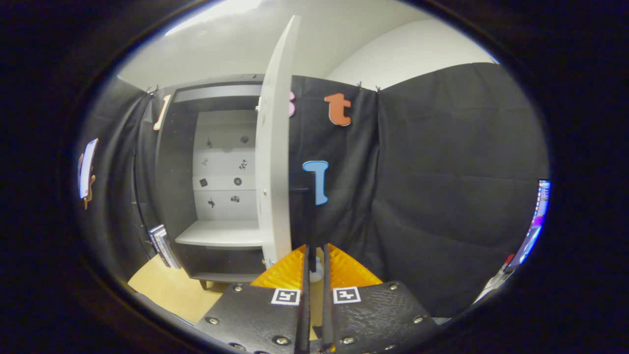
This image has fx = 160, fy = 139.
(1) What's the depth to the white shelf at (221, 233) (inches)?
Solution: 19.3in.
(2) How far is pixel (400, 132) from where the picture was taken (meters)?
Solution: Close to 0.881m.
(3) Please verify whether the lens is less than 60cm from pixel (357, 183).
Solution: No
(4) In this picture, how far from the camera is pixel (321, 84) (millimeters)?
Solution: Maybe 922mm.
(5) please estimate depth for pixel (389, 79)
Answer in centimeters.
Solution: I'd estimate 91.9cm.
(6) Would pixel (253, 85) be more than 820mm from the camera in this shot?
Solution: No
